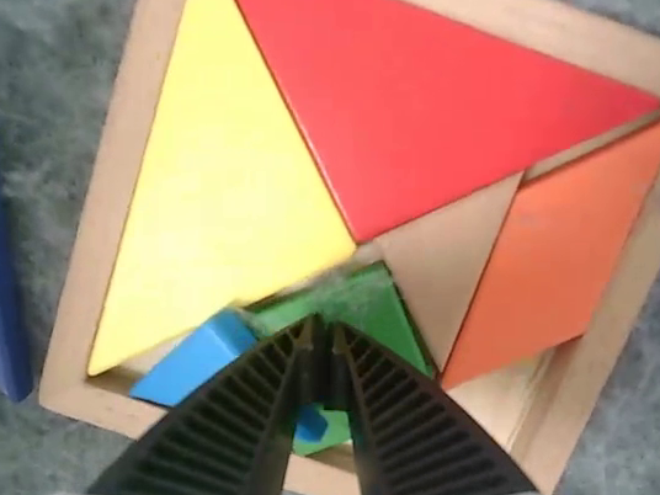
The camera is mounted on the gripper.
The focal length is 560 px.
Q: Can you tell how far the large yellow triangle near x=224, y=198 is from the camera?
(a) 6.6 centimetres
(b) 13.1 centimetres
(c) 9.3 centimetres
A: b
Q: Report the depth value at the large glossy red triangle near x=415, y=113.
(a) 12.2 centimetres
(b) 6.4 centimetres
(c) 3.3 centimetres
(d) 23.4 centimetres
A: a
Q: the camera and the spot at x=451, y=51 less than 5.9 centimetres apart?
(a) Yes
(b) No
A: b
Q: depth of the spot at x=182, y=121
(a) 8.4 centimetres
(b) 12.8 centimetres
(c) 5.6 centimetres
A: b
